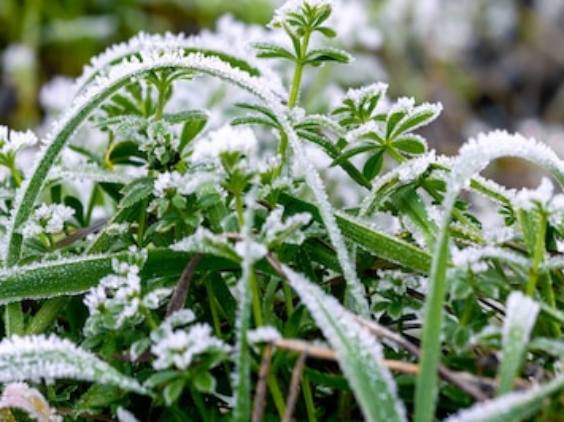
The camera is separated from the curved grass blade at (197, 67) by 34.4 centimeters.
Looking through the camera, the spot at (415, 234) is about 35.2 centimeters away.
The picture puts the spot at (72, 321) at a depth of 36.0 centimeters.
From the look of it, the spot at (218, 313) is 35.0 centimeters from the camera.
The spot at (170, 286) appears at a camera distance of 34.7 centimeters.
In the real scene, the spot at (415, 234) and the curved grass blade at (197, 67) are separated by 6.1 centimeters, point to point.
